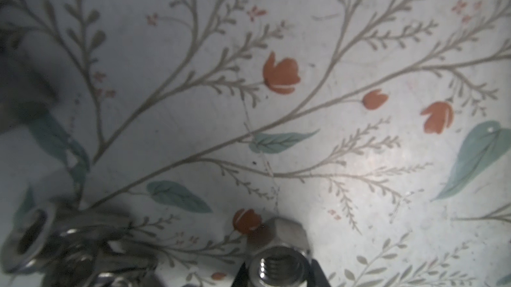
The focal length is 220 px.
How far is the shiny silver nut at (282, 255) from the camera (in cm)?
8.2
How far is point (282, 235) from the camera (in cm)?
8.1
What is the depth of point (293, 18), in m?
0.06
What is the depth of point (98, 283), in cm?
7.5
